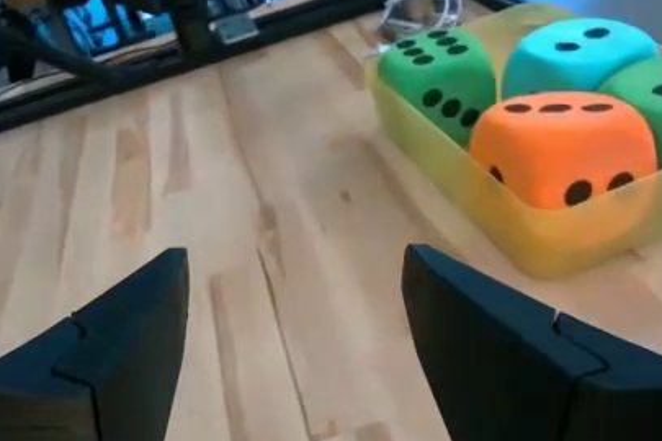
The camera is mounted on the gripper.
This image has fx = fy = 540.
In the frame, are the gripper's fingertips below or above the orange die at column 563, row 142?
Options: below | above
below
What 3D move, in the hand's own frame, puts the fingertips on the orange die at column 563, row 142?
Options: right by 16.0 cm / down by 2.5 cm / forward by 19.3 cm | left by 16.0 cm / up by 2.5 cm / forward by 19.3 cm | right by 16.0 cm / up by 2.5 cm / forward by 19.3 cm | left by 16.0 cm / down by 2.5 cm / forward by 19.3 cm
right by 16.0 cm / down by 2.5 cm / forward by 19.3 cm
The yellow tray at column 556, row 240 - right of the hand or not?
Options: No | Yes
Yes
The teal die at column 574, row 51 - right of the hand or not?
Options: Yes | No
Yes
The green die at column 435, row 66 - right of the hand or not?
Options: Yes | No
Yes
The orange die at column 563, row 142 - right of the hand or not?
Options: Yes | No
Yes
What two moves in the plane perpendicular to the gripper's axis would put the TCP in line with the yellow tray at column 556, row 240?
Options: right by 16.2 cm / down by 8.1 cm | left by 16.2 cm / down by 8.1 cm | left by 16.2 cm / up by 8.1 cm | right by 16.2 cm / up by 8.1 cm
right by 16.2 cm / down by 8.1 cm
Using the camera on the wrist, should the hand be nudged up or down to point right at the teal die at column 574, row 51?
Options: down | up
up
